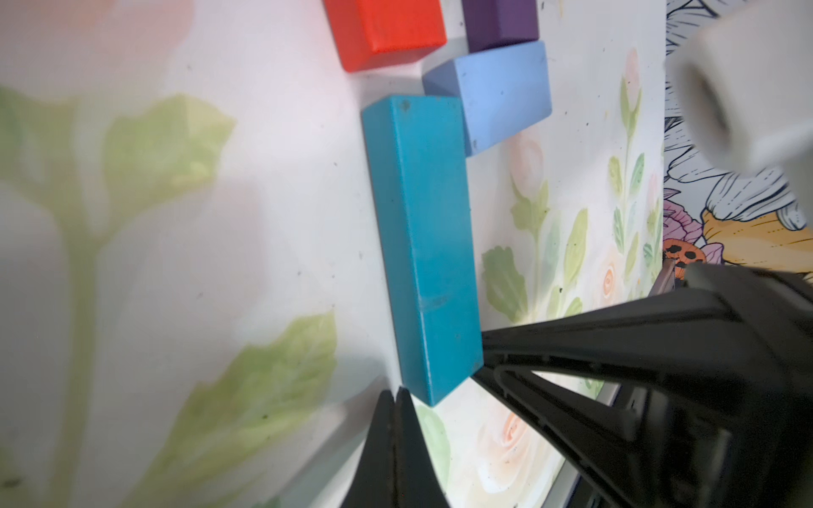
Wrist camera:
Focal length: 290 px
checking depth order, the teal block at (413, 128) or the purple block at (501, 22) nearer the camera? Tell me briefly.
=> That would be the teal block.
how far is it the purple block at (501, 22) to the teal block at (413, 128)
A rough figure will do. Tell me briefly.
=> Approximately 6 cm.
